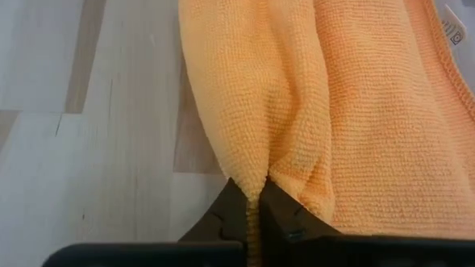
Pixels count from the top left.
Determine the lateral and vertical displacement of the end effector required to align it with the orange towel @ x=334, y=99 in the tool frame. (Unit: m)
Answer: Shift 0.04 m right and 0.03 m up.
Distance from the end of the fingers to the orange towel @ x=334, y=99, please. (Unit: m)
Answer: That's about 0.06 m.
